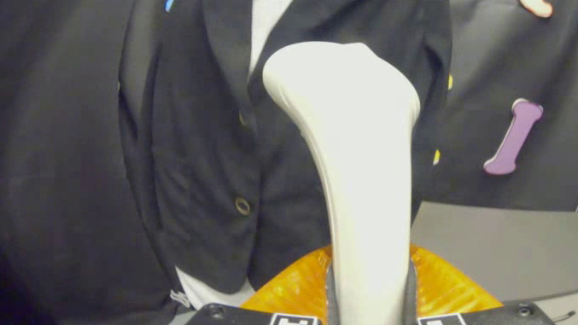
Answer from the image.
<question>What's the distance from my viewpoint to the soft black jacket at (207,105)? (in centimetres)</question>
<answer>About 31.5 cm</answer>
